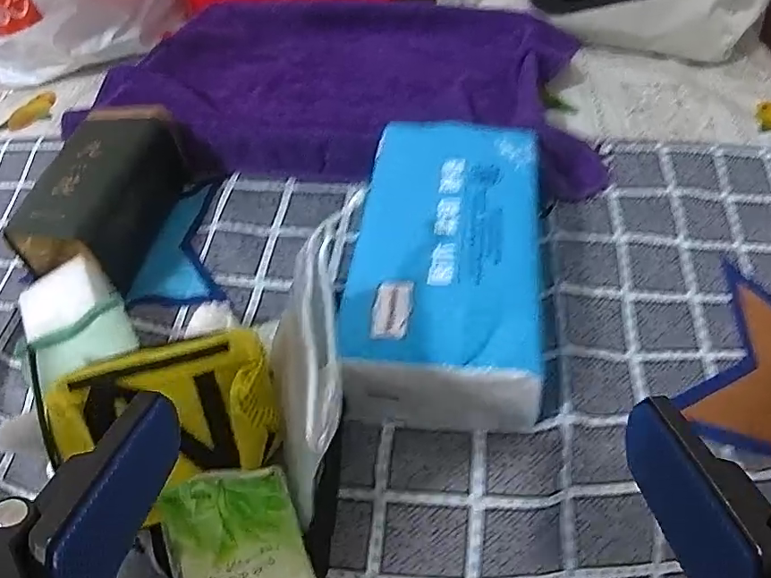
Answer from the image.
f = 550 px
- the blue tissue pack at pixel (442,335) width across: 3.4 inches
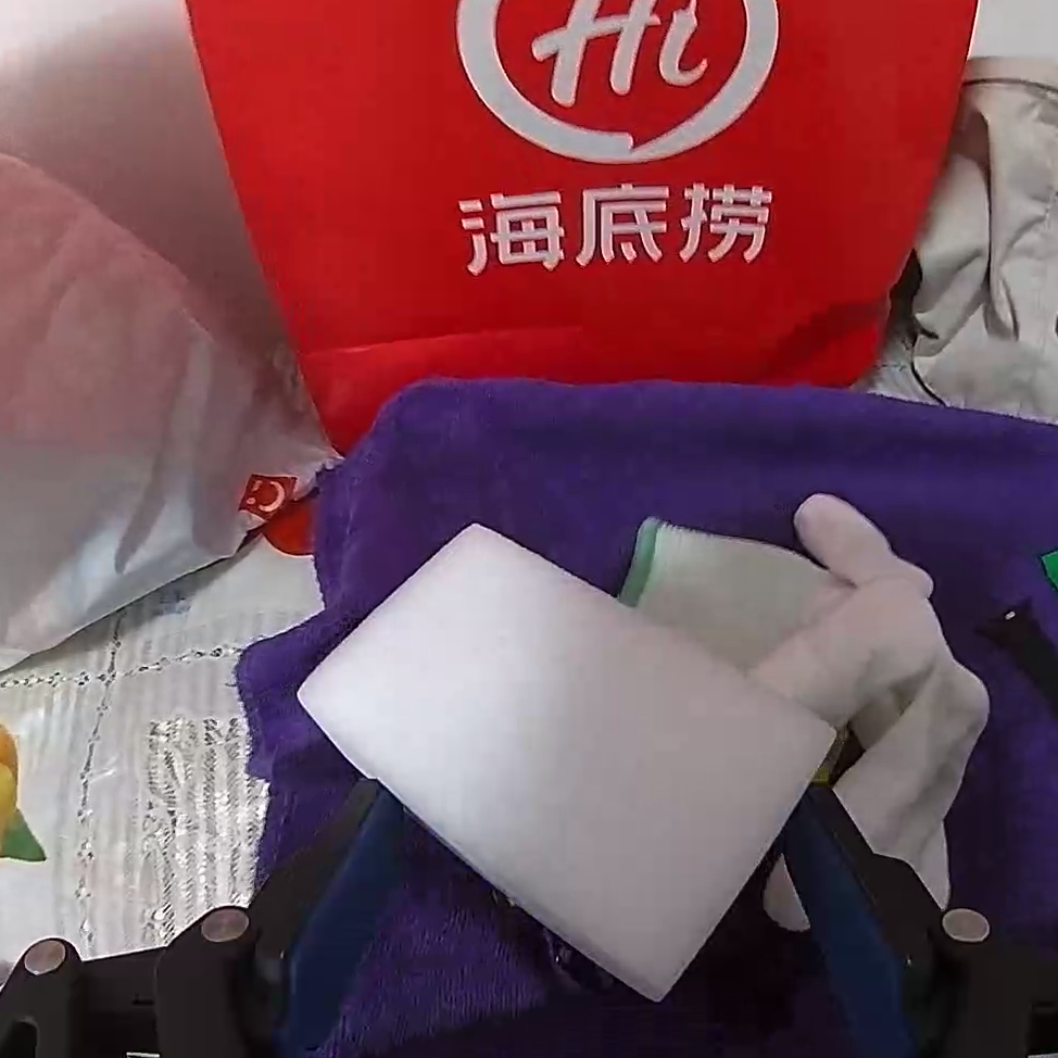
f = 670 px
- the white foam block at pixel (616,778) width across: 2.0 inches
